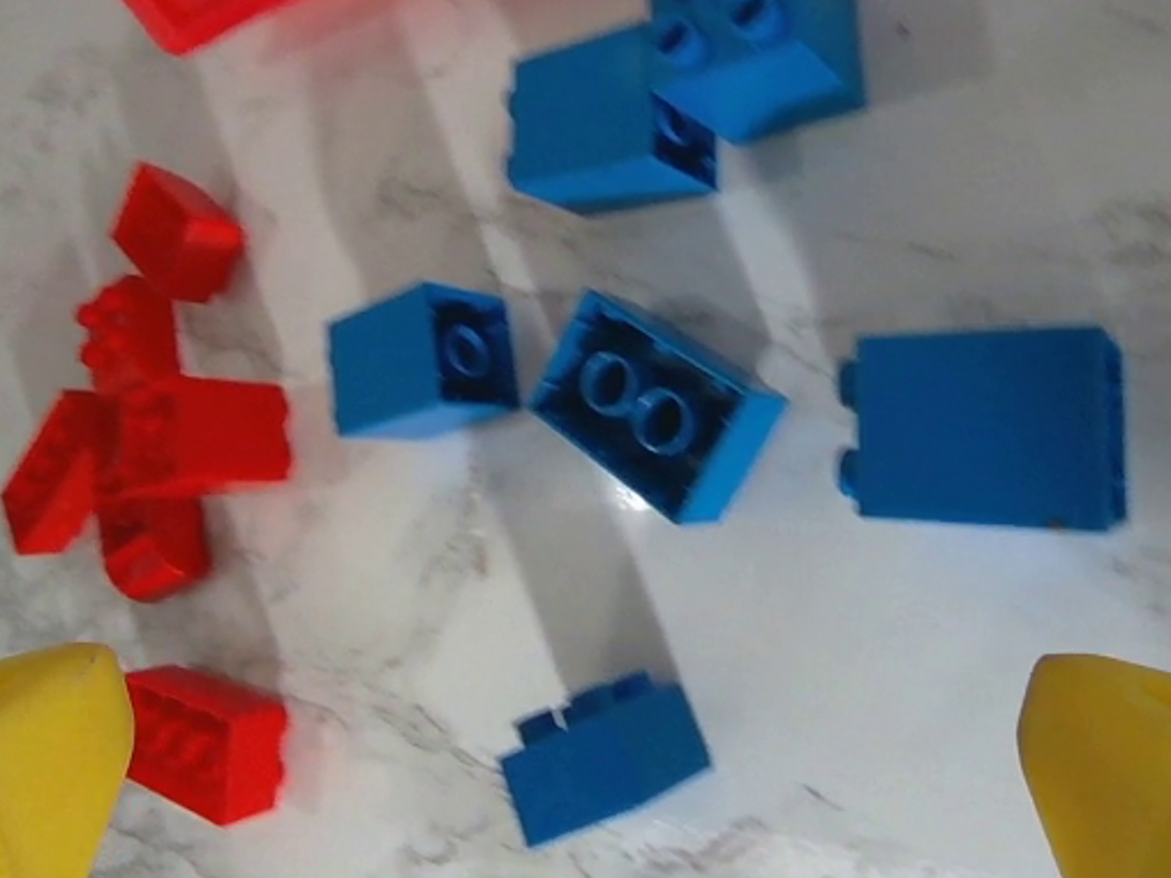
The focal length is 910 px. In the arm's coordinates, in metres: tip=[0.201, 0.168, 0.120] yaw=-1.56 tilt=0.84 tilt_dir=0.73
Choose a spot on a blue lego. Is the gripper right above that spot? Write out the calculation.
Blue lego: at (982, 426)
Going straight down, the gripper lands at: (905, 605)
Error right in the image: about 0.023 m
Error up in the image: about 0.033 m
Image right, in the arm's axes = (cos(yaw), sin(yaw)) = (cos(-1.56), sin(-1.56)) = (0.011, -1.000)
Image up, in the arm's axes = (-sin(yaw), cos(yaw)) = (1.000, 0.011)
Move = error right * image right + error up * image up = 0.023 * (0.011, -1.000) + 0.033 * (1.000, 0.011) = (0.033, -0.023) m
Target = tip + move = (0.201, 0.168) + (0.033, -0.023) = (0.234, 0.145) m
Distance to move = sqrt(0.033^2 + (-0.023)^2) = 0.040 m
Lined up (within 0.02 m)? 0.040 >= 0.02, so no
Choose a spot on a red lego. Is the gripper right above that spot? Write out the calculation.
Red lego: at (209, 733)
Going straight down, the gripper lands at: (905, 605)
Error right in the image: about -0.203 m
Error up in the image: about -0.050 m
Image right, in the arm's axes = (cos(yaw), sin(yaw)) = (cos(-1.56), sin(-1.56)) = (0.011, -1.000)
Image up, in the arm's axes = (-sin(yaw), cos(yaw)) = (1.000, 0.011)
Move = error right * image right + error up * image up = -0.203 * (0.011, -1.000) + (-0.050) * (1.000, 0.011) = (-0.052, 0.202) m
Target = tip + move = (0.201, 0.168) + (-0.052, 0.202) = (0.149, 0.370) m
Distance to move = sqrt((-0.052)^2 + 0.202^2) = 0.209 m
Lined up (within 0.02 m)? 0.209 >= 0.02, so no
